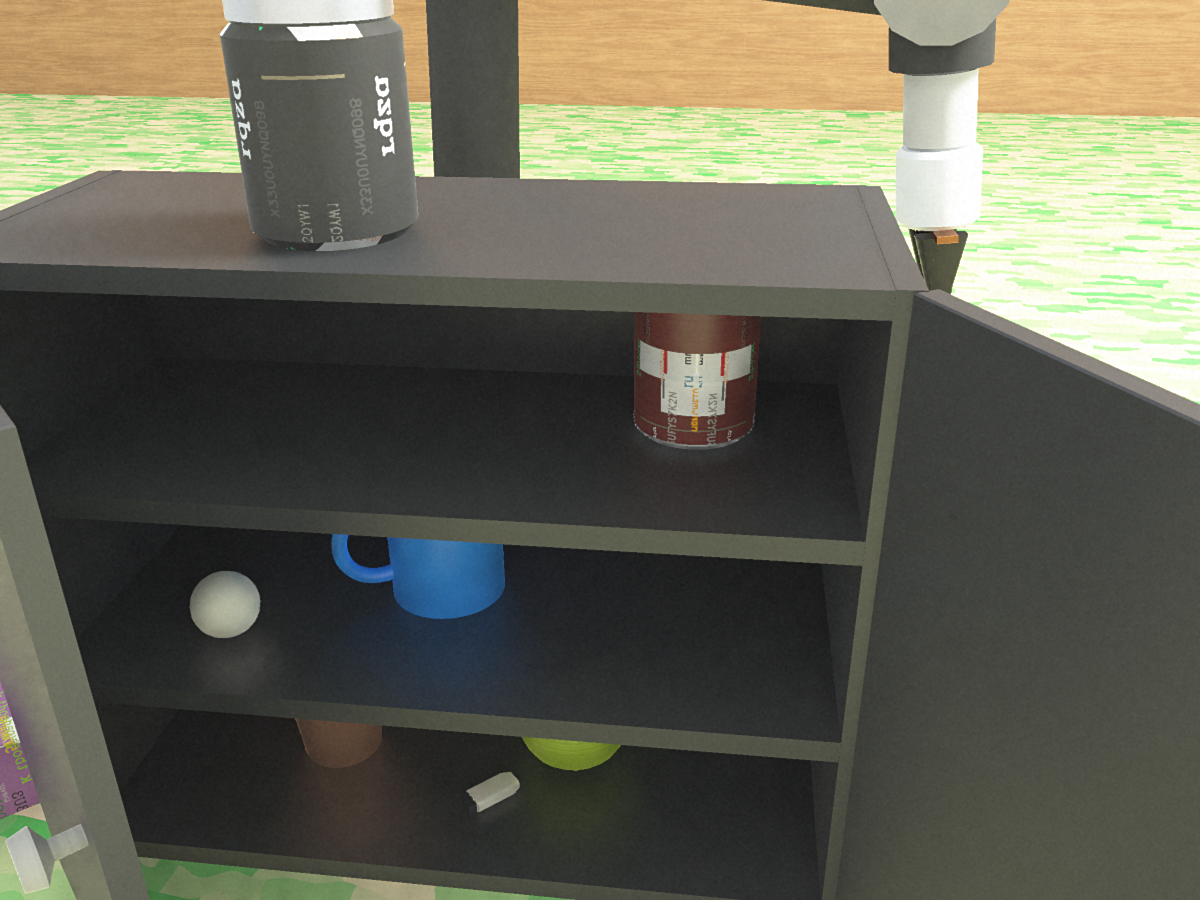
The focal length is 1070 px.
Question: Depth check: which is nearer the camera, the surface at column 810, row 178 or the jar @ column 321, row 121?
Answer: jar @ column 321, row 121

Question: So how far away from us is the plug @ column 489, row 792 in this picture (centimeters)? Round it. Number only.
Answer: 73

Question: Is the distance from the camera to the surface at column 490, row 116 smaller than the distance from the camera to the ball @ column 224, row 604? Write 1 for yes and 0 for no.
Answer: 0

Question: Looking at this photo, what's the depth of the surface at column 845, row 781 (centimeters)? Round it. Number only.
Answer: 61

